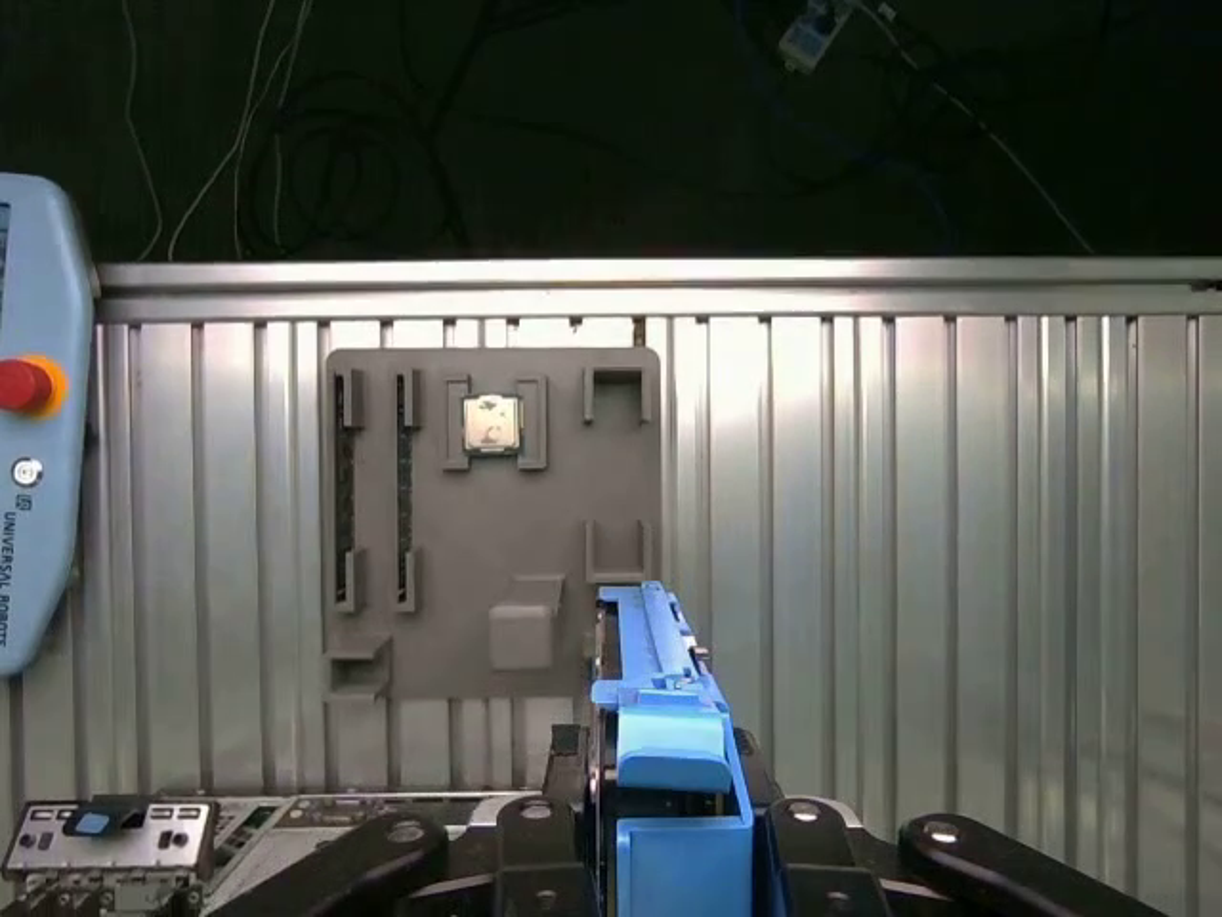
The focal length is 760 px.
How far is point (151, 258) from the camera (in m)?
1.317
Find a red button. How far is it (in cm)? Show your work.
Location: (27, 386)
Edges: (26, 362), (26, 411)
Apparent span = 411 - 362 = 49 px
Physical span ~ 2.8 cm
Distance from the camera = focal length * physical span / apparent span = 760 * 2.8 / 49 = 43.4 cm
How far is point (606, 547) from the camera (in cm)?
46.9
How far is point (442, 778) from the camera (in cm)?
47.8
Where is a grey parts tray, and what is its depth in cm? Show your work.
Location: (493, 476)
Edges: (491, 350), (491, 694)
Apparent span = 694 - 350 = 344 px
Physical span ~ 21.5 cm
Distance from the camera = focal length * physical span / apparent span = 760 * 21.5 / 344 = 47.5 cm
